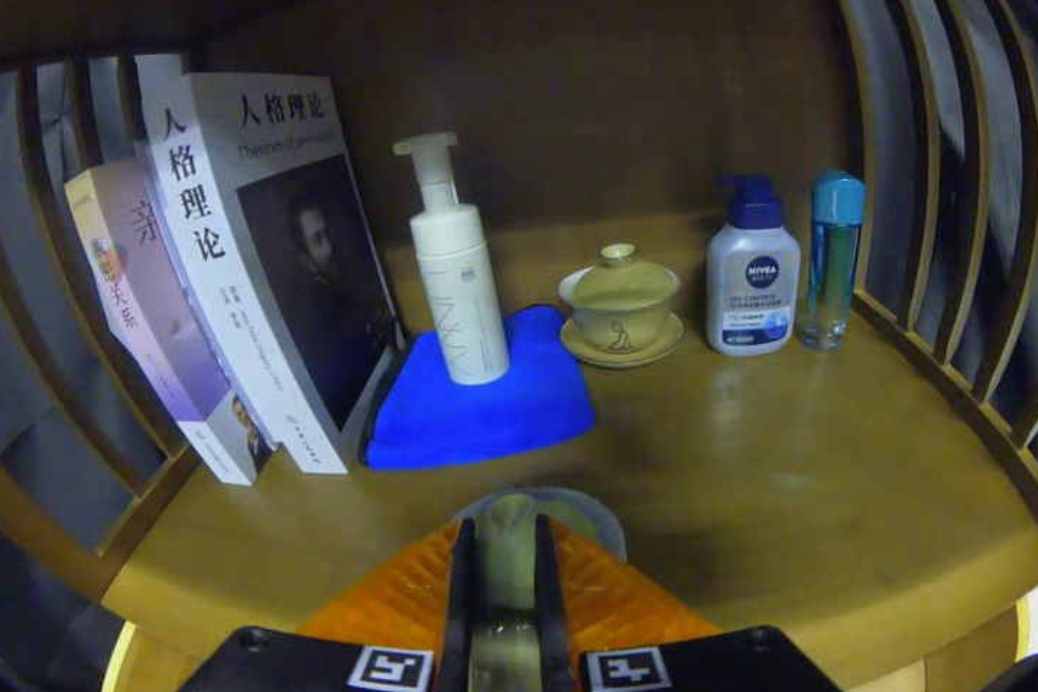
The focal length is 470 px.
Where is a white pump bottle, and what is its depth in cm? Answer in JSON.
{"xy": [457, 270], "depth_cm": 26.7}
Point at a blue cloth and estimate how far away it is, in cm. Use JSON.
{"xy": [482, 406], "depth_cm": 26.6}
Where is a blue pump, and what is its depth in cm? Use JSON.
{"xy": [752, 270], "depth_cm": 26.1}
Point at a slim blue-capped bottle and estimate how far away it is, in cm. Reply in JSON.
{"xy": [834, 262], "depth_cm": 25.0}
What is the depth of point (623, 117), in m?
0.30
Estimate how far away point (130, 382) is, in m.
0.23
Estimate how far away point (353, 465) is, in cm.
26.8
